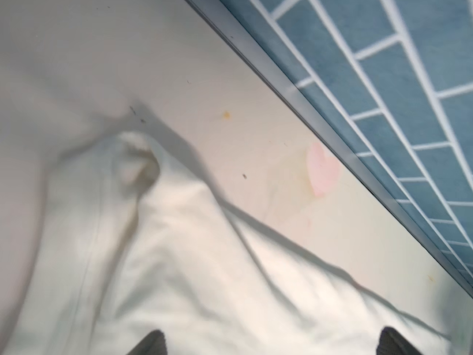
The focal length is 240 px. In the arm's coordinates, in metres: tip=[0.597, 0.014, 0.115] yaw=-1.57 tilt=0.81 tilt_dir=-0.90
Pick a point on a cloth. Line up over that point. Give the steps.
Cloth: at (146, 260)
Going straight down, the gripper lands at: (178, 278)
Gap right in the image ≈ -0.019 m
Gap up in the image ≈ 0.015 m
Image right, in the arm's axes = (cos(yaw), sin(yaw)) = (cos(-1.57), sin(-1.57)) = (0.001, -1.000)
Image up, in the arm's axes = (-sin(yaw), cos(yaw)) = (1.000, 0.001)
Move = gap right × image right + gap up × image up = -0.019 × (0.001, -1.000) + 0.015 × (1.000, 0.001) = (0.015, 0.019) m
Target = tip + move = (0.597, 0.014) + (0.015, 0.019) = (0.612, 0.033) m
Distance to move = √(0.015² + 0.019²) = 0.024 m
Lined up before the move (within 0.02 m)? 0.024 ≥ 0.02, so no
